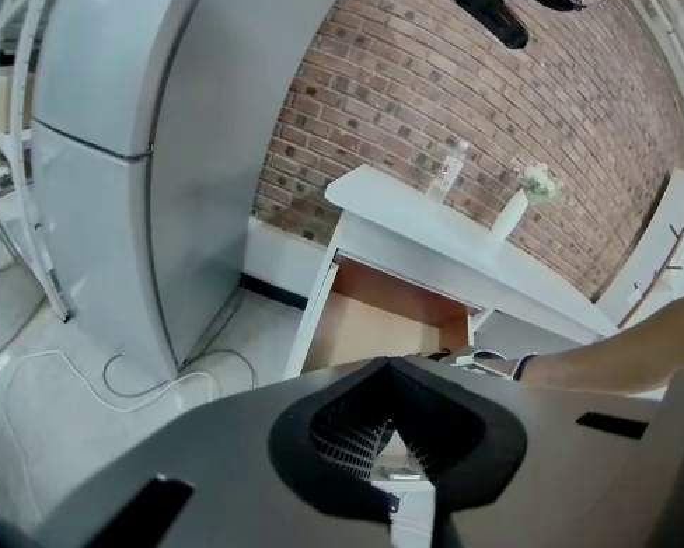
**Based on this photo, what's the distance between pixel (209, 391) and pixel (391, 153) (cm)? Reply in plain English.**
Roughly 102 centimetres in a straight line.

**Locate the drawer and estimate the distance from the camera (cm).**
(383, 320), 42 centimetres

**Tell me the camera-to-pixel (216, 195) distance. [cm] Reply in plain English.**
Roughly 51 centimetres from the viewpoint.

